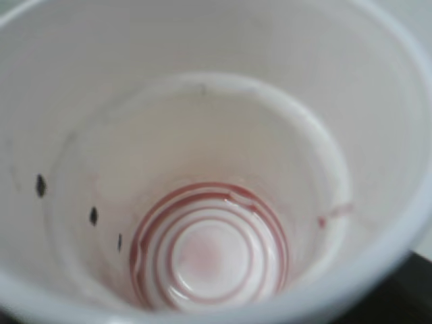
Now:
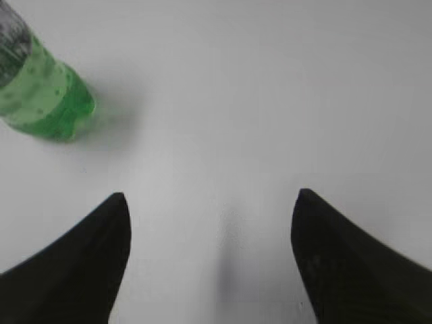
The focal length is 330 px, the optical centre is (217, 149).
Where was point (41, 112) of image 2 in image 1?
out of view
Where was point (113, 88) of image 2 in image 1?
out of view
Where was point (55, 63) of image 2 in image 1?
out of view
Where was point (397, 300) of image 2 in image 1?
on the gripper
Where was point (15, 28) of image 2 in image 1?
out of view
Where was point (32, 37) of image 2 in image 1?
out of view
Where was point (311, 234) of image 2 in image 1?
on the gripper
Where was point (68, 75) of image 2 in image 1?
out of view
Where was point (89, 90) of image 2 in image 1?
out of view
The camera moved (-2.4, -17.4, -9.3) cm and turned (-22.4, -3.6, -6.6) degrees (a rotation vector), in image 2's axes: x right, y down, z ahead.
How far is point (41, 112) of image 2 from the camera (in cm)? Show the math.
Same point in image 1: out of view, so can't triangulate
Estimated depth ≈ 20.8 cm
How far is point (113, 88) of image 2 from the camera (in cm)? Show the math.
Same point in image 1: out of view, so can't triangulate
Estimated depth ≈ 27.1 cm
